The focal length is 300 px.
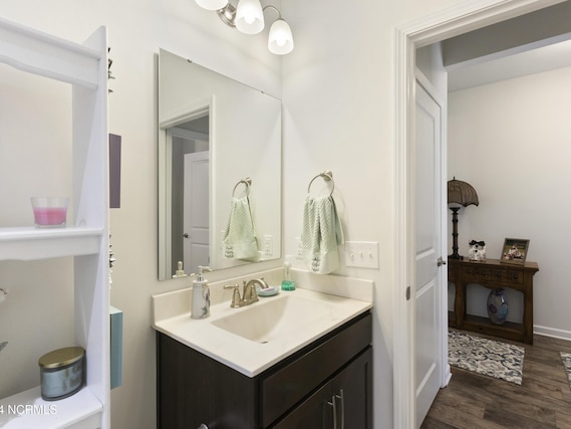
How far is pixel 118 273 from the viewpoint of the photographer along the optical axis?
3.56 feet

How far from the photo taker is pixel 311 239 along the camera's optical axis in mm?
1523

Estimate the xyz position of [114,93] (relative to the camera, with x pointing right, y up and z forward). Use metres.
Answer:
(-0.60, 0.43, 1.08)

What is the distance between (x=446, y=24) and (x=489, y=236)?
9.20ft

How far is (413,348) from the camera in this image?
56.2 inches

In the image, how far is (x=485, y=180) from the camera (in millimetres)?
3343

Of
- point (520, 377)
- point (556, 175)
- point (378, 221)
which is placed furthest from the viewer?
point (556, 175)

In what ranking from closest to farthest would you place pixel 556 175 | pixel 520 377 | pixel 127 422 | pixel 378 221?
pixel 127 422, pixel 378 221, pixel 520 377, pixel 556 175

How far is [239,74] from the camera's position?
1.56 metres

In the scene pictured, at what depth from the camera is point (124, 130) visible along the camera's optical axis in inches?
43.6

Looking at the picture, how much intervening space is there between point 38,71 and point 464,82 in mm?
3763

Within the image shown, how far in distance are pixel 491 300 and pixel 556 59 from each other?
2.35 meters

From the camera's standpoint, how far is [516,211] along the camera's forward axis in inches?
125

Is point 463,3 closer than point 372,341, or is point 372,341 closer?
point 463,3

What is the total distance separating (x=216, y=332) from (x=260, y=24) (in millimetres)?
1333

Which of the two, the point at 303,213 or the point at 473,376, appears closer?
the point at 303,213

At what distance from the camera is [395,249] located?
1.38 m

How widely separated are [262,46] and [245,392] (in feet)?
5.39

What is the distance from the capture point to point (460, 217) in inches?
138

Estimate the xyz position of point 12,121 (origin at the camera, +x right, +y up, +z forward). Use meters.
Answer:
(-0.78, 0.27, 0.88)

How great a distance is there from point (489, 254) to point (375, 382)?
2638 millimetres

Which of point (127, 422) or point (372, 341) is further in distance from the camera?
point (372, 341)

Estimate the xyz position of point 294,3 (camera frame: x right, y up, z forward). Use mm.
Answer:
(52, 1204, 1734)
